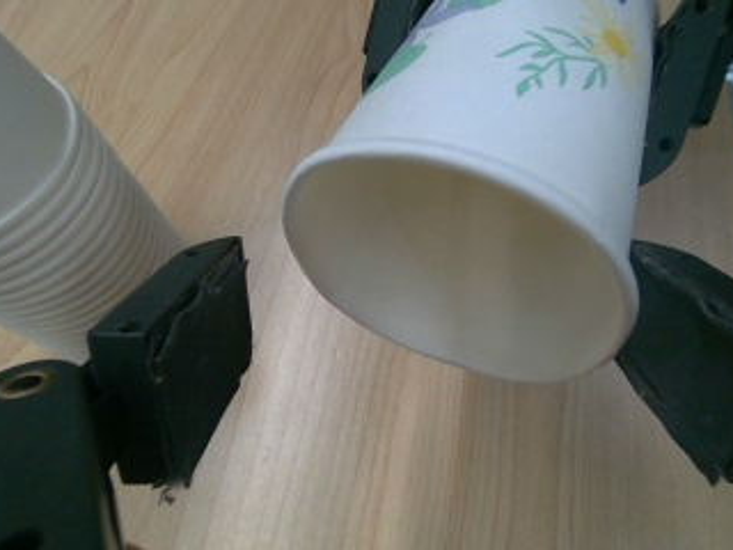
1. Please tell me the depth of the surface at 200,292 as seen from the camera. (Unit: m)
The surface at 200,292 sits about 0.084 m away.
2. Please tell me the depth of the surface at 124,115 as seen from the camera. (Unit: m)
The surface at 124,115 sits about 0.295 m away.
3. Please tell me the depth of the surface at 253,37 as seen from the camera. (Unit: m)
The surface at 253,37 sits about 0.319 m away.
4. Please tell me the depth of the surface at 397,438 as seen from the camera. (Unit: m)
The surface at 397,438 sits about 0.199 m away.
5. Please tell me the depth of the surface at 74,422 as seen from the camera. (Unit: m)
The surface at 74,422 sits about 0.062 m away.
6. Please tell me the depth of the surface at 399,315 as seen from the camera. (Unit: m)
The surface at 399,315 sits about 0.114 m away.
